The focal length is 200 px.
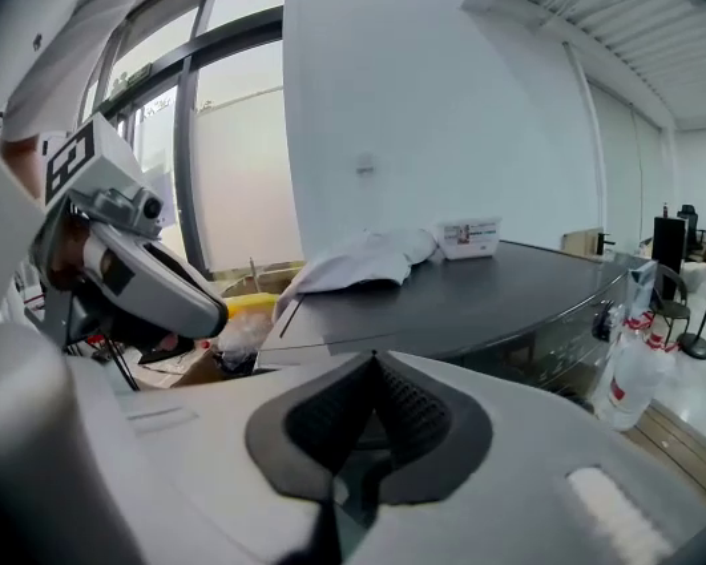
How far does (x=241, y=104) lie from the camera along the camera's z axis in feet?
3.311

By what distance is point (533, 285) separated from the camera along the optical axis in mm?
229

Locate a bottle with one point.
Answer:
(628, 367)

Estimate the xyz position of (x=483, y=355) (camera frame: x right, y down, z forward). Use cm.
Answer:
(12.0, 7.3, 16.5)

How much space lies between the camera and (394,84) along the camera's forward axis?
71.1 cm

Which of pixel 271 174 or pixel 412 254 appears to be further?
pixel 271 174

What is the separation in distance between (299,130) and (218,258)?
1.076 metres

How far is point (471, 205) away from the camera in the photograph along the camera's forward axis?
2.940ft

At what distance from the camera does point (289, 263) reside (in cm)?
135.0

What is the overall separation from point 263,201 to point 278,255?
0.378 m

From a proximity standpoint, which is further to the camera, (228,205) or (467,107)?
(228,205)

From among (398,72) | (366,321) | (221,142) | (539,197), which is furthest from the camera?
(221,142)

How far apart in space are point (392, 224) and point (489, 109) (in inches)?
35.07

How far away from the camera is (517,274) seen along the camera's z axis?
0.276m

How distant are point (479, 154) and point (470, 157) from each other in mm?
64

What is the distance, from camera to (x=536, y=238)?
0.942 metres

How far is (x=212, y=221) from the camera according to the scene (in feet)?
4.196

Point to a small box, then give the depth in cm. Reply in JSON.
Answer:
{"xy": [470, 235], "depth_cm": 38.3}

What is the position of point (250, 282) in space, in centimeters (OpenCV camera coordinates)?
(-67.1, 1.2, 127.2)
